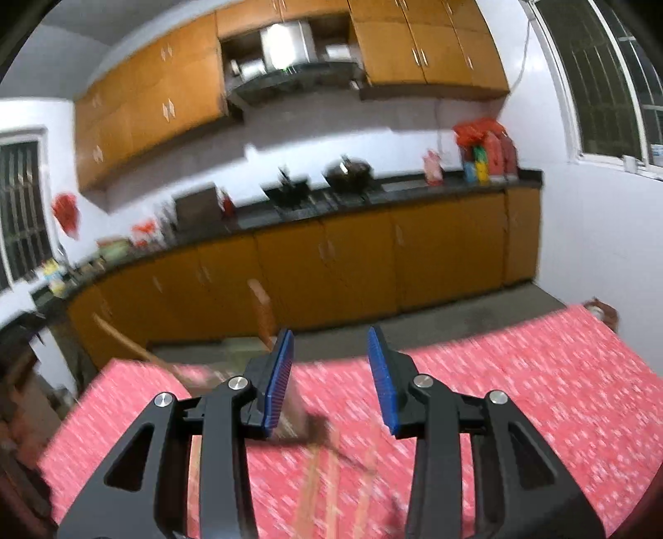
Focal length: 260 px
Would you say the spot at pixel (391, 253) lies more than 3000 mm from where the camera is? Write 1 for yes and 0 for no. 0
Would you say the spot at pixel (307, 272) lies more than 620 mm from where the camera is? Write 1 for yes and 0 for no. 1
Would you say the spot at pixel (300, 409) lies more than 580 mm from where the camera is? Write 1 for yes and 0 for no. 0
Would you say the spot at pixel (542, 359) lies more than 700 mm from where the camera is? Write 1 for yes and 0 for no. 0
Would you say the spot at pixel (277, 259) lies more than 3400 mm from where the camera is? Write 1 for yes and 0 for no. 0
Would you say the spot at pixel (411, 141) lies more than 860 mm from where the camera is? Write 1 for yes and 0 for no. 1
